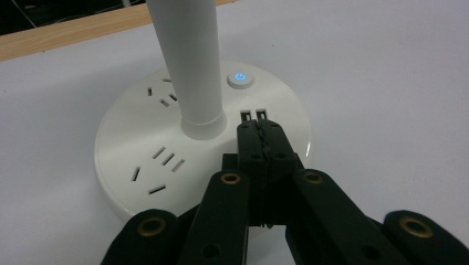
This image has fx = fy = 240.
> Estimate the blue-lit button located at (240, 80)'s real width, not how big it looks in the image.
(A) 4.5 centimeters
(B) 2.7 centimeters
(C) 1.6 centimeters
C
> Find the depth of the blue-lit button located at (240, 80).
(A) 30.2 centimeters
(B) 61.9 centimeters
(C) 14.7 centimeters
C
